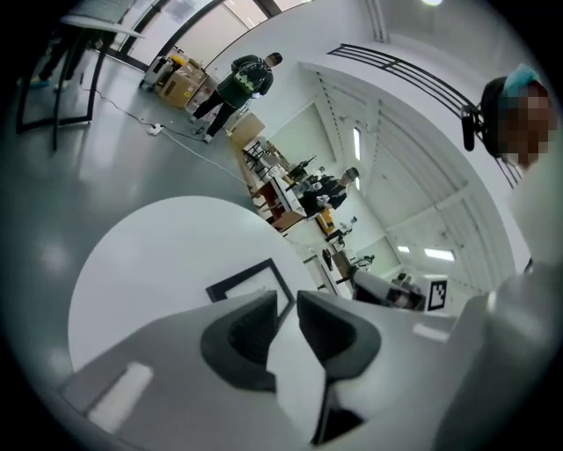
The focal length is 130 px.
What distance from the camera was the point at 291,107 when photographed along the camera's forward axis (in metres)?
2.885

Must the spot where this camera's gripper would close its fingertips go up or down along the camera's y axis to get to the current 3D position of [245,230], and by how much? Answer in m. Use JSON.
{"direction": "up", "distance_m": 0.039}

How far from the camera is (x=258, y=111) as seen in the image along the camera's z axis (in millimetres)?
2669

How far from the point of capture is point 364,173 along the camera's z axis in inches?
160.41

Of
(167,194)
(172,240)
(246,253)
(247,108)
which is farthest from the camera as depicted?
(247,108)

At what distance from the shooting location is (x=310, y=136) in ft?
13.510

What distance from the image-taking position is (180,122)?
1294mm

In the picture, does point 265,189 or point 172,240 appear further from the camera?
point 265,189

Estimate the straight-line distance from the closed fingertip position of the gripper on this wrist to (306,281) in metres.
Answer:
0.308

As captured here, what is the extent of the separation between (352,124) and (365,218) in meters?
3.630

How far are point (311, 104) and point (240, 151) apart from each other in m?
2.438

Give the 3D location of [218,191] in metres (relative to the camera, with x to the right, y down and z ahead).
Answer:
(-0.697, -0.336, 1.278)

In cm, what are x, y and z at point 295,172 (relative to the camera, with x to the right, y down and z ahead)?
(37.4, -202.1, 499.0)

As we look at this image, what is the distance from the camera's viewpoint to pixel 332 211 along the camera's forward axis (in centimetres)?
557.7

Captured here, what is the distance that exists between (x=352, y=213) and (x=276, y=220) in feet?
15.434

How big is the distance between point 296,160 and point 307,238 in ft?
10.241

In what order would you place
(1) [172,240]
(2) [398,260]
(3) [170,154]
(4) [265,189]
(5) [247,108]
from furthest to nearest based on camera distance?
(2) [398,260] > (5) [247,108] > (4) [265,189] > (3) [170,154] > (1) [172,240]

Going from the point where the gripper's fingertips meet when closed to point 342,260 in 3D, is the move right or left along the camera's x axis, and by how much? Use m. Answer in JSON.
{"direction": "right", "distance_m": 1.411}

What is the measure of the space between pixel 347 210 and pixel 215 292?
5935 mm

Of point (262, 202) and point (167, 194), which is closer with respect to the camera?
point (167, 194)

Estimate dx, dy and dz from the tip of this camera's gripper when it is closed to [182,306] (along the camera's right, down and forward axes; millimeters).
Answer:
(-123, 40, 3)

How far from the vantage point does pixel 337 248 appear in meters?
5.596

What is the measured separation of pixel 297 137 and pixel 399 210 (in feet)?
13.132

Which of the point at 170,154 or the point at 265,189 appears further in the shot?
the point at 265,189

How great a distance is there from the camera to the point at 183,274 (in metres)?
0.134

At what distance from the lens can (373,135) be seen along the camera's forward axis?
7.459 feet

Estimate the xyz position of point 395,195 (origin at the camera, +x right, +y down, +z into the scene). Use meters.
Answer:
(3.135, -0.796, 3.125)
